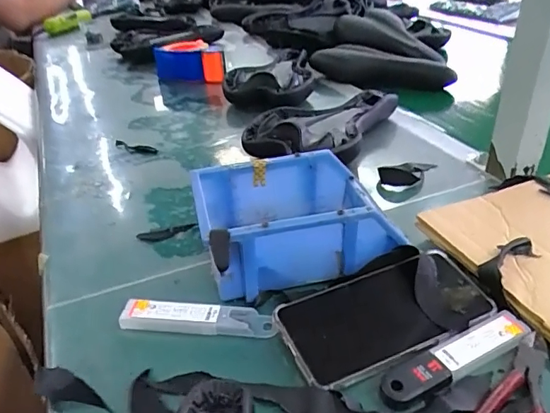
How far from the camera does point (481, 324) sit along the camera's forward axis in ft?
1.223

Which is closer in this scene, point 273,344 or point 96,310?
point 273,344

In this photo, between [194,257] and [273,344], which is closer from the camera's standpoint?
[273,344]

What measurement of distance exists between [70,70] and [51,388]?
1.071 metres

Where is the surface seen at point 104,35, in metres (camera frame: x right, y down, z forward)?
(-0.458, -0.459, 1.309)

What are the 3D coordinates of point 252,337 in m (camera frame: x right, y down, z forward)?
(-0.018, 0.105, 0.389)

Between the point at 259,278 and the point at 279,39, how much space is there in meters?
0.801

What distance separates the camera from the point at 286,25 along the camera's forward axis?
3.410 ft

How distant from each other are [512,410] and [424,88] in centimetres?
65.9

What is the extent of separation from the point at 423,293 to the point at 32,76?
1123 millimetres

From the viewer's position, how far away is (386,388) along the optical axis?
331 mm

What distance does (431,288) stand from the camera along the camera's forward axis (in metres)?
0.399

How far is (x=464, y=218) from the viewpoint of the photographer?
1.552 ft

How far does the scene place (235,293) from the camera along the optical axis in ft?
1.423

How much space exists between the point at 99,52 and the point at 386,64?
0.765 m

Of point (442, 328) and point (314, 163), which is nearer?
point (442, 328)

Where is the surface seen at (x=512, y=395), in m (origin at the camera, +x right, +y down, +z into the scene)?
(0.159, 0.127, 0.327)

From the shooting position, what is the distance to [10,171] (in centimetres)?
100.3

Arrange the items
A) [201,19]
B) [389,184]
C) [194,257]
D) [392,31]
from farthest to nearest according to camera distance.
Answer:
[201,19] → [392,31] → [389,184] → [194,257]

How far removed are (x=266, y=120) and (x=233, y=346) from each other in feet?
1.126

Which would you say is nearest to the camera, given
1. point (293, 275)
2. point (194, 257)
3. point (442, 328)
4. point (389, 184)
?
point (442, 328)

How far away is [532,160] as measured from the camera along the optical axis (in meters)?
0.554

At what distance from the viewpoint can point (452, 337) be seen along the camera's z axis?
366 mm
